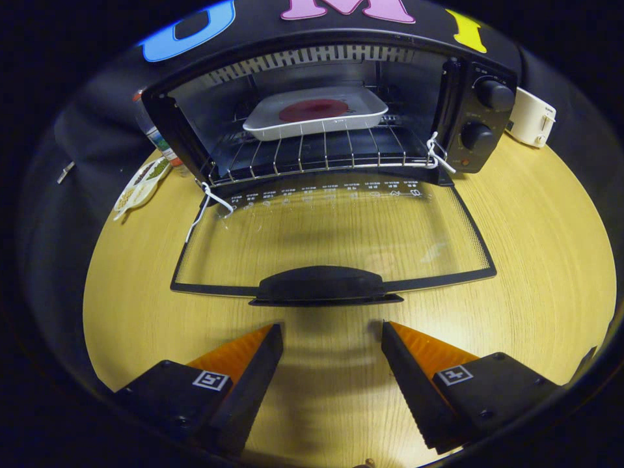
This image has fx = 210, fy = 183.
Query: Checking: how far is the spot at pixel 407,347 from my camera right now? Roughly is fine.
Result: 4 inches.
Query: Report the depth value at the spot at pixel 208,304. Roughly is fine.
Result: 7 inches.
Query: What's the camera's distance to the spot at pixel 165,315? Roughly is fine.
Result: 7 inches.
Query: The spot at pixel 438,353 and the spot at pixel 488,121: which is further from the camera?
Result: The spot at pixel 488,121.
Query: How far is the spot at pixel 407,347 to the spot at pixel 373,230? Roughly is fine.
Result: 5 inches.
